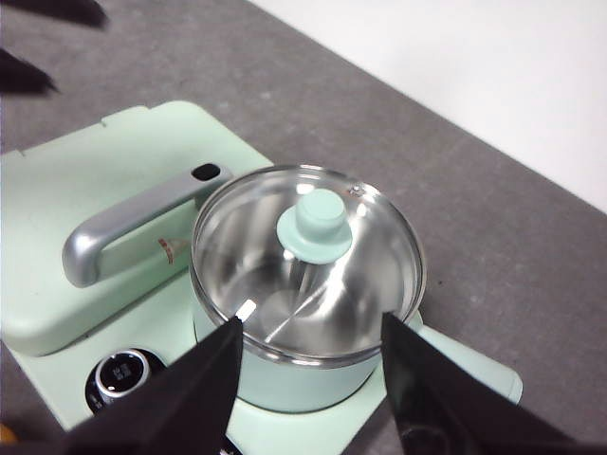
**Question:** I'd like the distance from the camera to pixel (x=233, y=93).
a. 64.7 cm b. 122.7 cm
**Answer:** a.

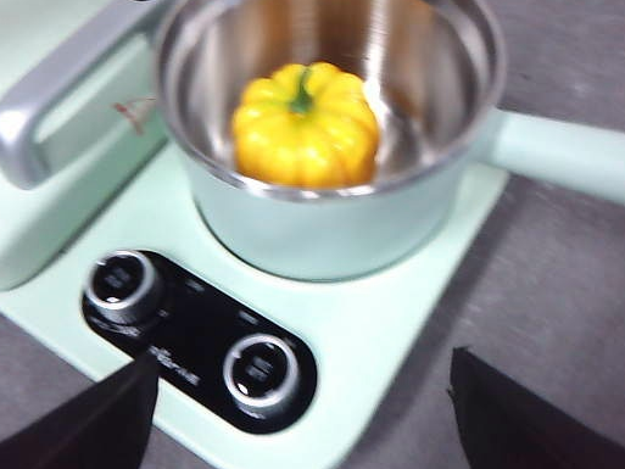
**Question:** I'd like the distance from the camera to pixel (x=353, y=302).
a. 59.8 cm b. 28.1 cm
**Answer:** b.

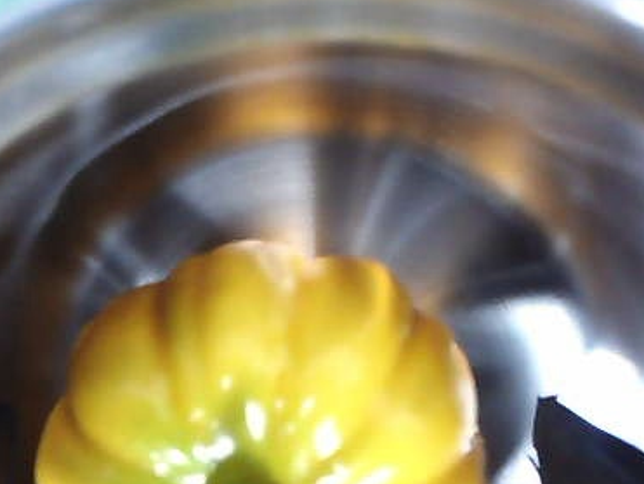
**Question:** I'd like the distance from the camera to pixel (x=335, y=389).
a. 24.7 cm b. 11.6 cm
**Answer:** b.

